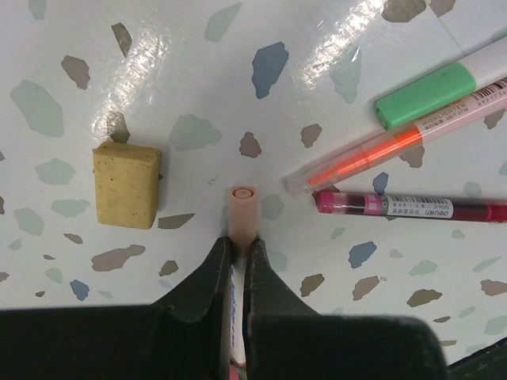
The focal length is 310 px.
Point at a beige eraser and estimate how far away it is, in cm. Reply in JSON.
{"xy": [125, 168], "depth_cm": 11.3}
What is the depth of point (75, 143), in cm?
12.0
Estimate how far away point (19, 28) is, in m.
0.098
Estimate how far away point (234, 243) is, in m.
0.136
